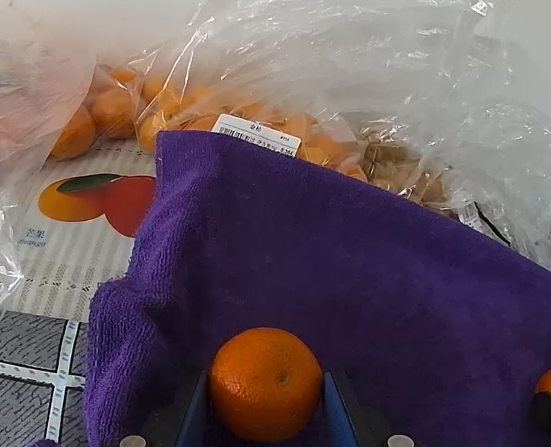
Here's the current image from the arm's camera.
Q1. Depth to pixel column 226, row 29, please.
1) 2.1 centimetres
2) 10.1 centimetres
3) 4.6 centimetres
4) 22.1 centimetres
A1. 4)

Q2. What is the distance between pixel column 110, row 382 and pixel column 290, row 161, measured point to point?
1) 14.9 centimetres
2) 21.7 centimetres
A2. 1)

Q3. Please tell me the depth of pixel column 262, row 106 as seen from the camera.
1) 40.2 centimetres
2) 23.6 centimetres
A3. 2)

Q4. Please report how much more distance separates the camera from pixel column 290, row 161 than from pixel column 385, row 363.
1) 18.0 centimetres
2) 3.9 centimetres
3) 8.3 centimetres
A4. 2)

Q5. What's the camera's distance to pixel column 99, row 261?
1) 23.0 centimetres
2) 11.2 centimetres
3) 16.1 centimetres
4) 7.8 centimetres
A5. 3)

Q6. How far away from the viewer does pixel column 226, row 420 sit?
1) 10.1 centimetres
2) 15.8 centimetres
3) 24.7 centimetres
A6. 1)

